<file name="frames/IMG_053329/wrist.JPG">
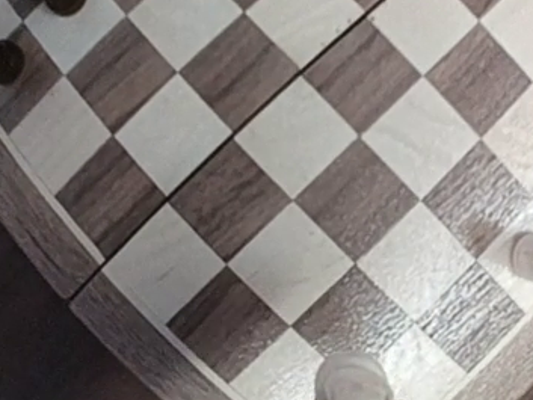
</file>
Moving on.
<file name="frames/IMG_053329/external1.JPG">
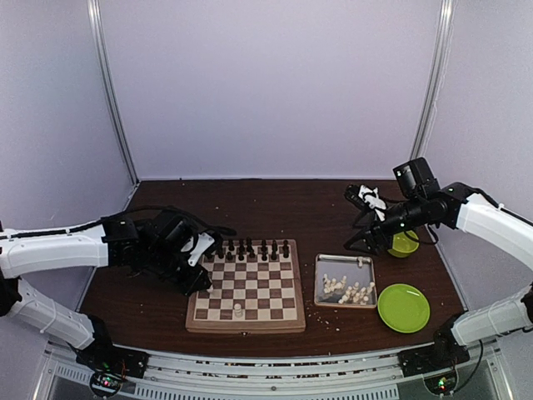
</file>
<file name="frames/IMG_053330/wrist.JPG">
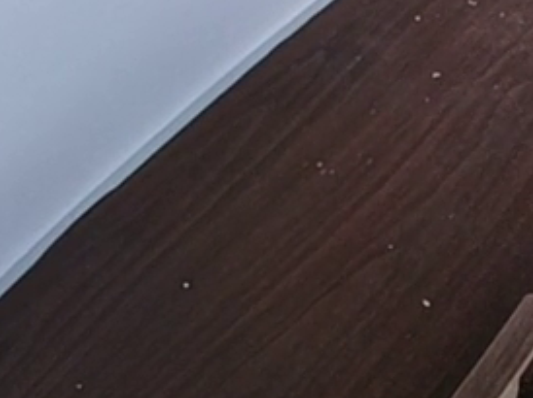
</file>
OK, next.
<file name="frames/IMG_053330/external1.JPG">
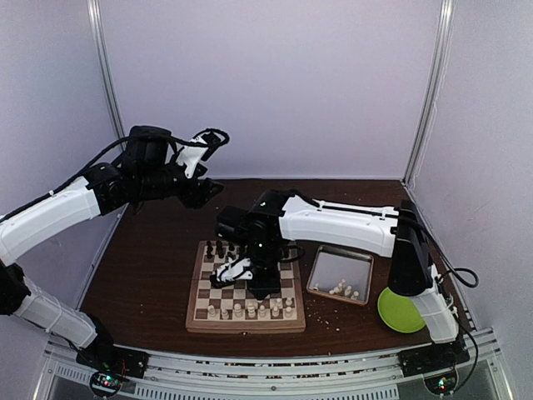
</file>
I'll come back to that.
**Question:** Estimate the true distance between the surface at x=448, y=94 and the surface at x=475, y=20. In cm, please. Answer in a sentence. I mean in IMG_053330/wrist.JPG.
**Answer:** In the real scene, the surface at x=448, y=94 and the surface at x=475, y=20 are separated by 10.7 cm, point to point.

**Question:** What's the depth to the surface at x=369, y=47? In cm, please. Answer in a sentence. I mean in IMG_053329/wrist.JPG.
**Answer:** The estimated depth of the surface at x=369, y=47 from the camera is 16.4 cm.

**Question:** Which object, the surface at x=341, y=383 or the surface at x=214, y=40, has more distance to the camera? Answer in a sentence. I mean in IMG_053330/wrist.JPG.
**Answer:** Of the pair the surface at x=341, y=383 and the surface at x=214, y=40, the one farther out is the surface at x=214, y=40.

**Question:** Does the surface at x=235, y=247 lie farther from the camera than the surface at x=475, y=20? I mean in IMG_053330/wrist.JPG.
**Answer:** no

